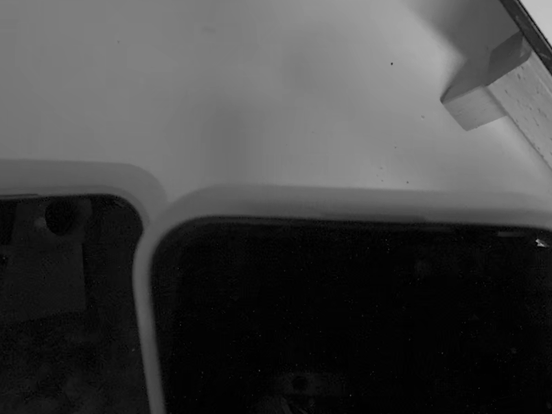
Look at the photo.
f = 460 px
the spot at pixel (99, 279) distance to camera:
157mm
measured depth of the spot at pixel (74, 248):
155mm
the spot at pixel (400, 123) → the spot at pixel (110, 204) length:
122mm
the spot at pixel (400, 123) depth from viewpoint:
205mm
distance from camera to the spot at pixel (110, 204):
158mm
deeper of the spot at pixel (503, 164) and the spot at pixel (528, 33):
the spot at pixel (503, 164)
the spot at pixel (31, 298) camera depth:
151mm
